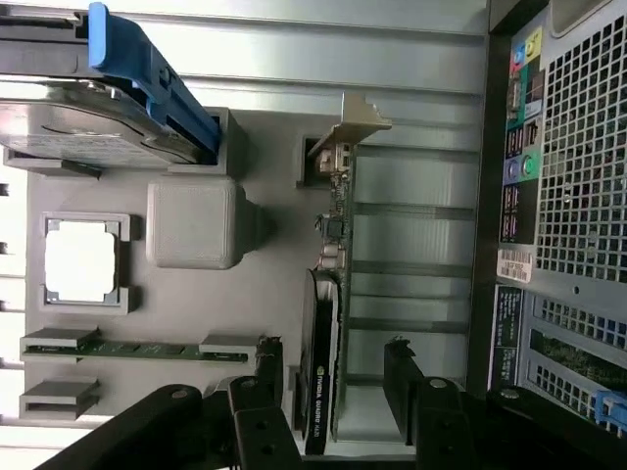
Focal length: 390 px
What depth does the camera see the blue carrier at (147, 82) at (cm)? Number only.
11.6

How far back is the surface at (163, 326) relative to the gpu at (321, 382), as seen by the camera (cm)? Number only.
7.3

From the viewpoint of this shot, is the processor at (82, 259) under 10 cm away? Reply YES or NO.
NO

Check whether the surface at (193, 159) lies at a greater depth than the green memory stick at (118, 348). Reply YES or NO.
NO

How far would I have to move to get from the processor at (82, 259) to the gpu at (321, 382) in a straight line (cm)? Number only.
16.9

What depth does the camera see the surface at (57, 220) at (cm)? Number only.
24.4

How far from the camera would you say the surface at (260, 164) is (cm)? Number only.
25.9

